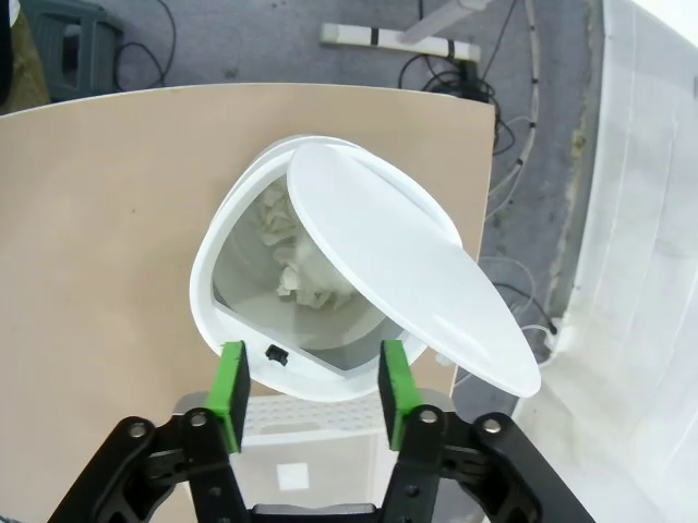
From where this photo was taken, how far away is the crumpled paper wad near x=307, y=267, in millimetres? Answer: 301mm
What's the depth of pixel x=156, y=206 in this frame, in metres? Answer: 0.291m
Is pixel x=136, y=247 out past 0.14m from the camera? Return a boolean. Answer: True
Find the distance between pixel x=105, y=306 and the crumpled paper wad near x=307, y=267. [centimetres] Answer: 19.1cm
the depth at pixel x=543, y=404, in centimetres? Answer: 154.8cm
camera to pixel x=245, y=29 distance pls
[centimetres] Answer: 97.1cm
